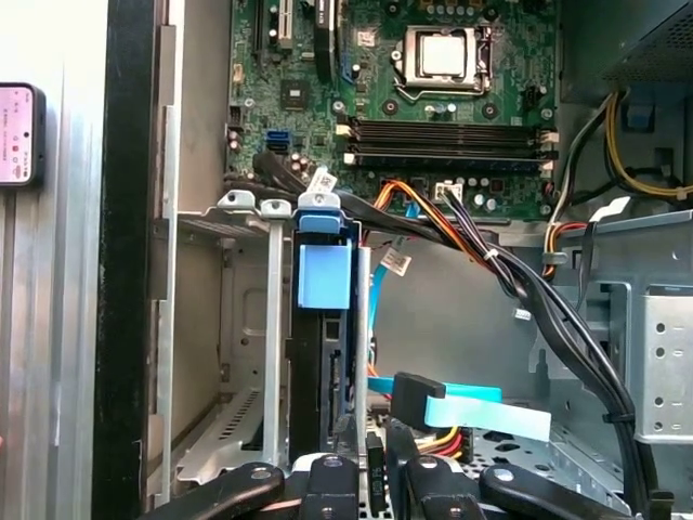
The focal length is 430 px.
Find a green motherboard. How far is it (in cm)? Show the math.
Position in the image: (287, 91)
Opposite edges: (230, 102), (555, 110)
Span in the image = √((555 - 230)² + (110 - 102)²) = 325 px
Physical span ≈ 24.3 cm
Distance from the camera = focal length · physical span / span in the image = 430 · 24.3 / 325 = 32.2 cm
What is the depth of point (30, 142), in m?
0.318
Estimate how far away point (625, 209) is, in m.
0.242
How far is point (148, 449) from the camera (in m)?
0.163
